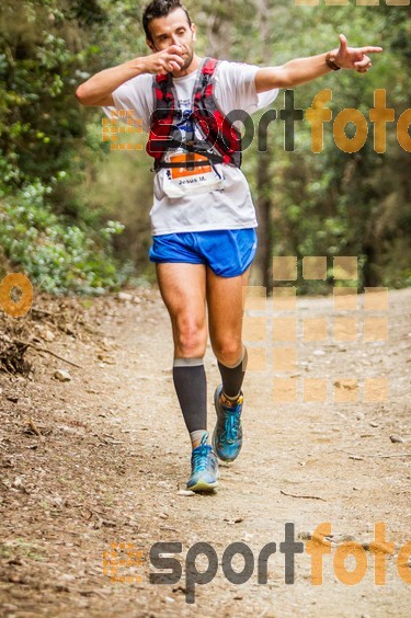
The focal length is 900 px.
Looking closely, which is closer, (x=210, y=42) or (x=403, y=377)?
(x=403, y=377)

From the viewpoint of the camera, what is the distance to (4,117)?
11651 millimetres

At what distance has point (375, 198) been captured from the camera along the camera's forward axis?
24273 mm

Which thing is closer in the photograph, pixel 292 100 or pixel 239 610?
pixel 239 610

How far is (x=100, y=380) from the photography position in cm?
745

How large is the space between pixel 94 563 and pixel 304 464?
2379mm

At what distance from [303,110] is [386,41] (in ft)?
18.8

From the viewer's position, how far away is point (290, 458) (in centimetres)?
583

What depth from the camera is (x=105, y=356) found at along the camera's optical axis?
8398 mm

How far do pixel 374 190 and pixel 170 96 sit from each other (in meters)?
19.9

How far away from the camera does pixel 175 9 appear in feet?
15.3

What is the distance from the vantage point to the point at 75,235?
12338mm

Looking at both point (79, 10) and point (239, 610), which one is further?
point (79, 10)

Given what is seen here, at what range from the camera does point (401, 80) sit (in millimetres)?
21497

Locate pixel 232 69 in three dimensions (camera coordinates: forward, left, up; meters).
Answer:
(4.66, -0.14, 1.24)

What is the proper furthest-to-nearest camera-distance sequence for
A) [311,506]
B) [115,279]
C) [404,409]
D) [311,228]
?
[311,228] > [115,279] > [404,409] > [311,506]

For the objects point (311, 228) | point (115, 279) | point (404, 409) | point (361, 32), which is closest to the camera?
point (404, 409)

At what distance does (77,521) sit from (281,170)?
25.2 metres

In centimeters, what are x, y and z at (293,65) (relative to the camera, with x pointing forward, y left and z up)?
(445, -43, 121)

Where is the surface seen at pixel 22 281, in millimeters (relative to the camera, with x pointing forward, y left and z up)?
(9803, 1996, 305)

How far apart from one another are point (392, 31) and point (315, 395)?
13410mm

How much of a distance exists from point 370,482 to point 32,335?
3.50 metres

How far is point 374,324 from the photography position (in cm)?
1123
